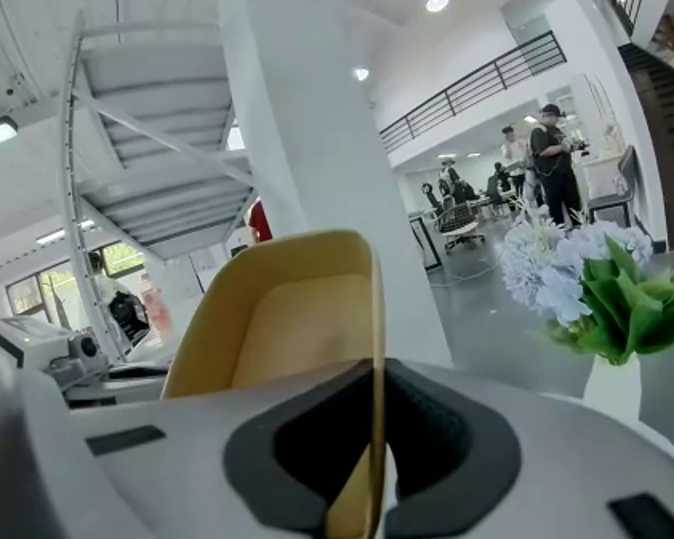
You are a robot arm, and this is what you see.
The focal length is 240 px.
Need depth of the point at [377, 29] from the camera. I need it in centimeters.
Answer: 338.2 centimeters.
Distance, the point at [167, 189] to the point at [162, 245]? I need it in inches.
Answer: 34.3 inches.
